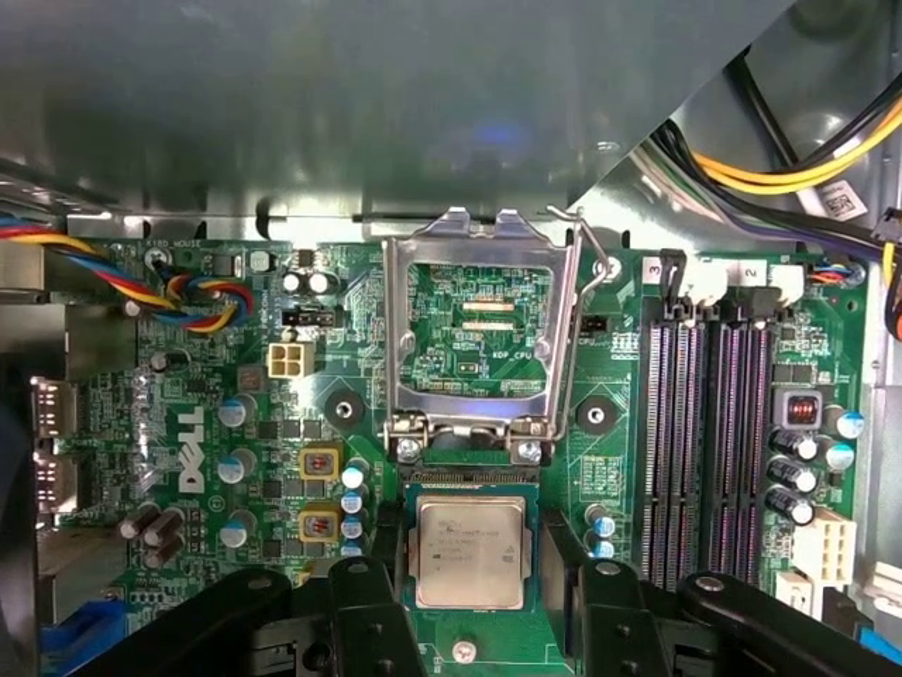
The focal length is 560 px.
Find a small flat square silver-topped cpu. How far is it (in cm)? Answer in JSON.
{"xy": [468, 552], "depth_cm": 15.5}
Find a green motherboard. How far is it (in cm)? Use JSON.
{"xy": [182, 422], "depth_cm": 16.7}
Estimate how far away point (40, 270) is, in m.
0.14
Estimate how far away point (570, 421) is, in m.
0.17
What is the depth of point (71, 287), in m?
0.15
